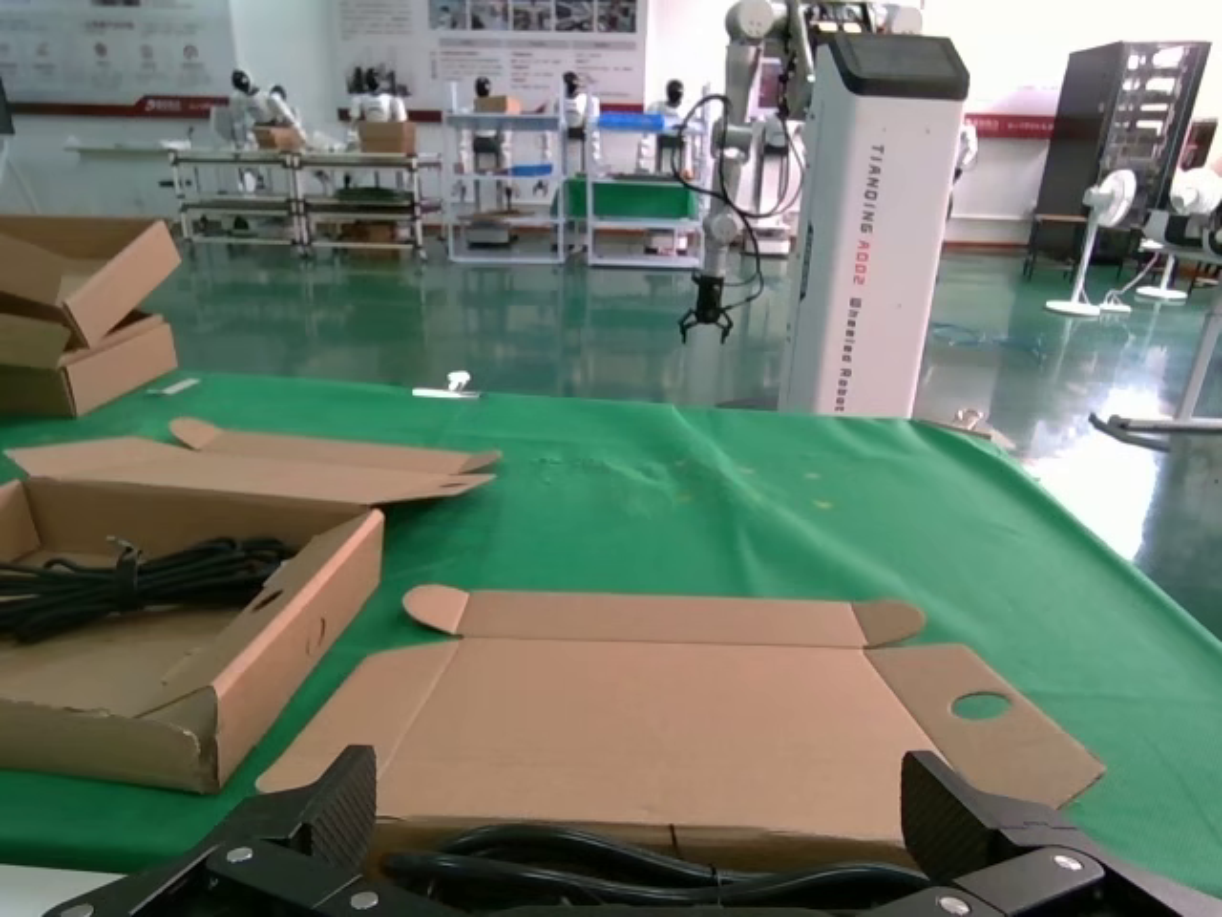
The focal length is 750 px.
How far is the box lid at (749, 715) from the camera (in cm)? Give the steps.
Physical size ≈ 33.5 cm
Endpoints: (333, 695), (1067, 731)
Size in the image = √((1067 - 333)² + (731 - 695)²) = 735 px
Depth = focal length · physical size / size in the image = 750 · 33.5 / 735 = 34.2 cm
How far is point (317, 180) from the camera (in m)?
4.49
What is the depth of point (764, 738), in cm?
31.2
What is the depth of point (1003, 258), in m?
4.92
